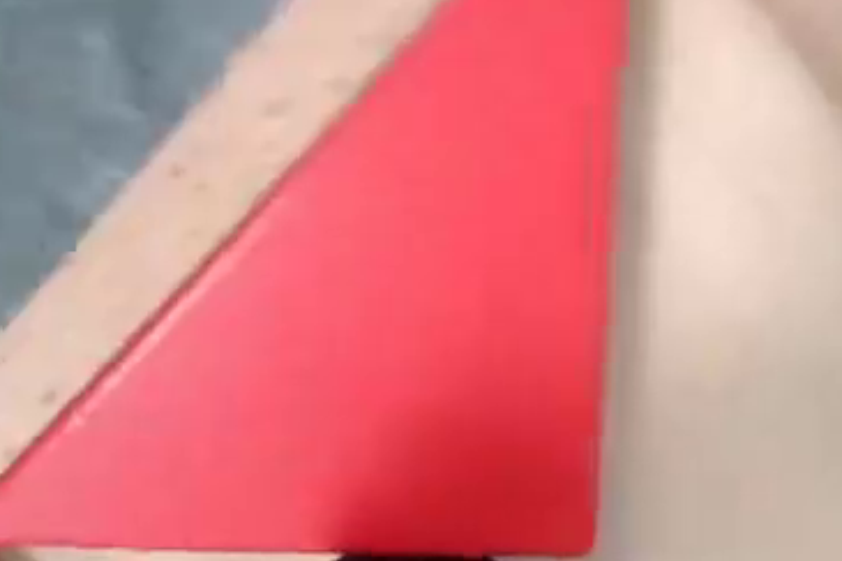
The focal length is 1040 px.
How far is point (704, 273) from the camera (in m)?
0.122
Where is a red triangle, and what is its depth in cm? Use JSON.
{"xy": [372, 377], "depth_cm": 12.2}
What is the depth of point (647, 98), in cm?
11.5
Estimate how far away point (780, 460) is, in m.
0.130
